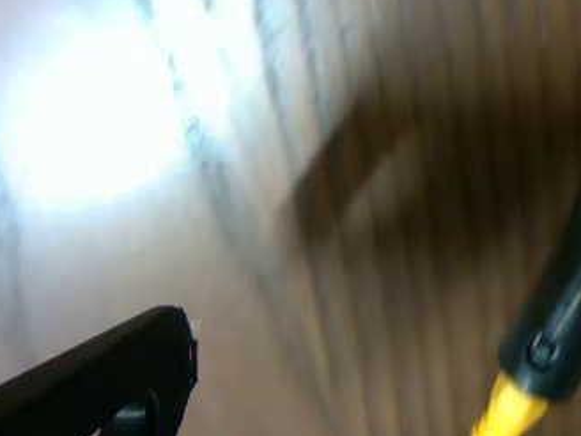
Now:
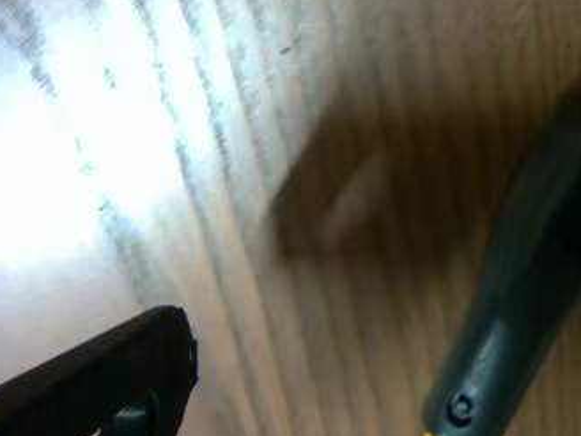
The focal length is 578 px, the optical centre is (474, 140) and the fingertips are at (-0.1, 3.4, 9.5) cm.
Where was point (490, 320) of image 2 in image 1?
[580, 262]
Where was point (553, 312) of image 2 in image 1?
out of view
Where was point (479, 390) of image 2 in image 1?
[561, 334]
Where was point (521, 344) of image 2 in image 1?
out of view
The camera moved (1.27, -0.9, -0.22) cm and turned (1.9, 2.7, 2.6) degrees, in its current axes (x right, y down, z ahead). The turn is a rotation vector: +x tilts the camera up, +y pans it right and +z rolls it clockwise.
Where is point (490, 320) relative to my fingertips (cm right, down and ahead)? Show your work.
Match in image 1: (580, 262)
Lens distortion: small
Corrected for the turn = (580, 262) rotated by (-1.9, -2.7, -2.6) degrees = (559, 277)
Parallax in x = 559 - 490 = 69 px
Pixels from centre = 559 - 474 = 85 px
Depth = (focal length * move right - pixels from centre * move ahead) / parallax = (578 * 1.27 - 85 * (-0.22)) / 69 = (734.06 - (-18.7)) / 69 = 752.76 / 69 = 10.9 cm
Right of the camera = (x - centre x) * depth / focal length = (490 - 474) * 10.9 / 578 = 0.3 cm
Down from the camera = (y - centre y) * depth / focal length = (320 - 140) * 10.9 / 578 = 3.4 cm
Offset = (right, down, depth) - fingertips = (0.3, 3.4, 10.9) - (-0.1, 3.4, 9.5) = (0.4, 0.0, 1.4) cm
If I closed now, would that point be between the fingertips? maybe
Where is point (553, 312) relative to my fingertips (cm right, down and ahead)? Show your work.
Match in image 1: out of view, so can't triangulate
Estimated depth: about 10.8 cm
Right of the camera = (x - centre x) * depth / focal length = (553 - 474) * 10.8 / 578 = 1.5 cm
Down from the camera = (y - centre y) * depth / focal length = (312 - 140) * 10.8 / 578 = 3.2 cm
Offset = (right, down, depth) - fingertips = (1.5, 3.2, 10.8) - (-0.1, 3.4, 9.5) = (1.6, -0.2, 1.3) cm
If I closed now, would that point be between the fingertips? maybe
